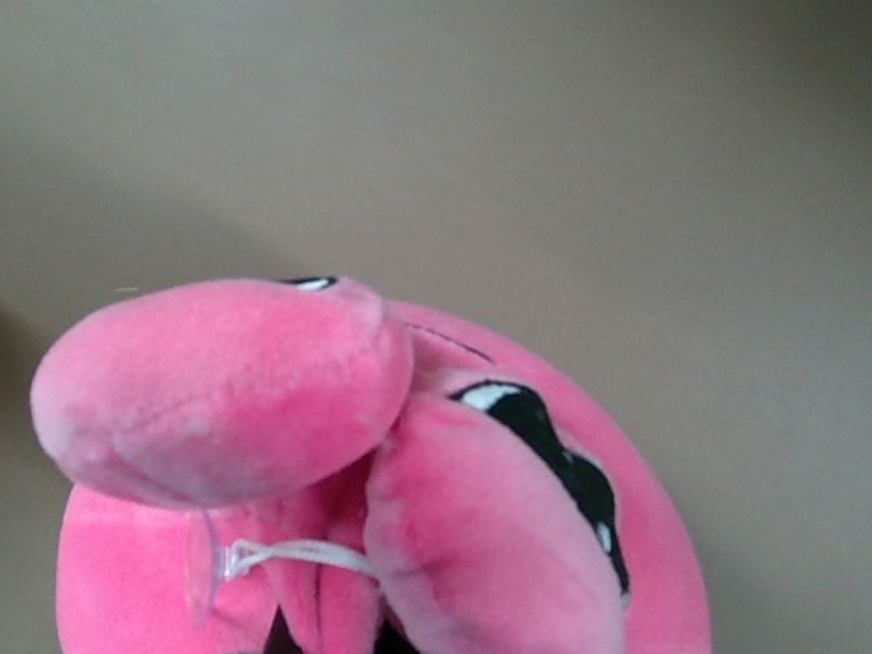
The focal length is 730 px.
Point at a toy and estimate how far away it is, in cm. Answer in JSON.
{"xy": [327, 453], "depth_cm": 11.2}
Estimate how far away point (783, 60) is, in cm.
34.2
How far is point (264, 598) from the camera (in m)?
0.14
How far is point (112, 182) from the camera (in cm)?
37.3
